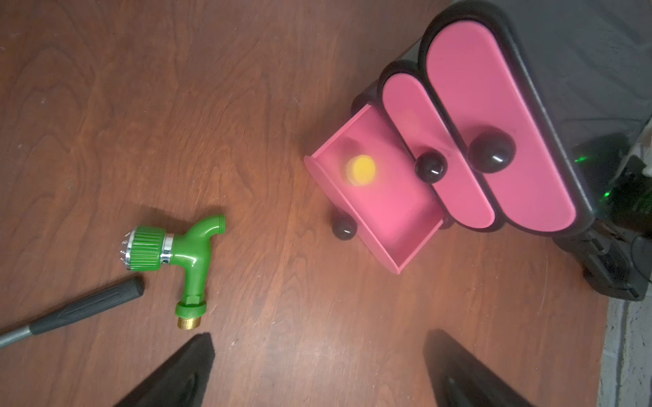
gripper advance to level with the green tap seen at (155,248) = 10.2 centimeters
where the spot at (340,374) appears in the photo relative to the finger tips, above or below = below
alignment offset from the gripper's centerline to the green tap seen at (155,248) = left by 14.7 centimeters, down by 3.3 centimeters
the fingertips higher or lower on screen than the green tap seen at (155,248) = lower
